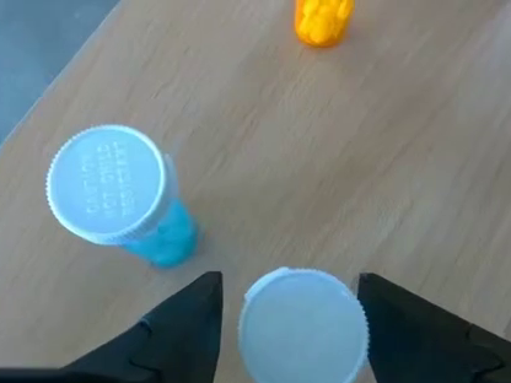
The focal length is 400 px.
Operator: With two side-by-side cameras at this spot, which would have the smaller pixel offset between views: the translucent amber-yellow bottle at pixel (321, 34) or the white cap at pixel (304, 324)?
Robot: The translucent amber-yellow bottle
Operator: If a portrait-mode effect kept the foreground crisp and blurred the background, which of the translucent amber-yellow bottle at pixel (321, 34) or the white cap at pixel (304, 324) would end up sharper?
Robot: The white cap
